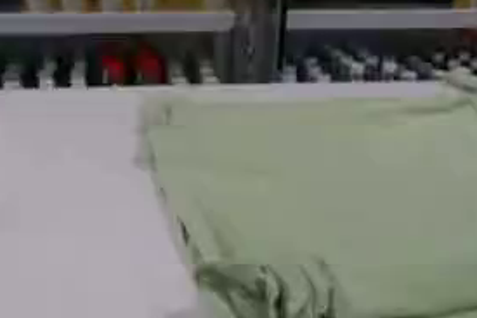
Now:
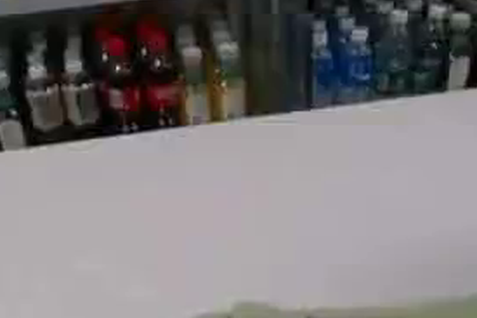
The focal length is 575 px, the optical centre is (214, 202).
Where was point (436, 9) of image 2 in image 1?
[389, 65]
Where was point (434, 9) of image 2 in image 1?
[387, 65]
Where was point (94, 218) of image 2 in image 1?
[104, 122]
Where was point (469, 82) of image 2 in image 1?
hidden
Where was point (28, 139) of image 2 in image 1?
hidden
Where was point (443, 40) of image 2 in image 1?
hidden
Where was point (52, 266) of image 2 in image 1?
[77, 140]
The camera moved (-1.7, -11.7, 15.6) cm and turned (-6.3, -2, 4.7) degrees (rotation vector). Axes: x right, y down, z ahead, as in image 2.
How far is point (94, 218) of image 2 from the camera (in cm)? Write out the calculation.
In image 1: (104, 122)
Lens distortion: small
With the camera's turn undone = (104, 122) rotated by (6.3, 2, -4.7) degrees = (114, 66)
Disparity in y = 66 - 218 = -152 px
Pixels from centre = 66 - 202 = -136 px
Depth = (focal length * move down - pixels from centre * move ahead) / disparity = (575 * (-11.7) - (-136) * 15.6) / (-152) = (-6727.5 - (-2121.6)) / (-152) = -4605.9 / (-152) = 30.3 cm
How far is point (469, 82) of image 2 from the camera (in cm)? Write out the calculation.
In image 1: hidden, so can't triangulate
Depth by eye ≈ 123.2 cm
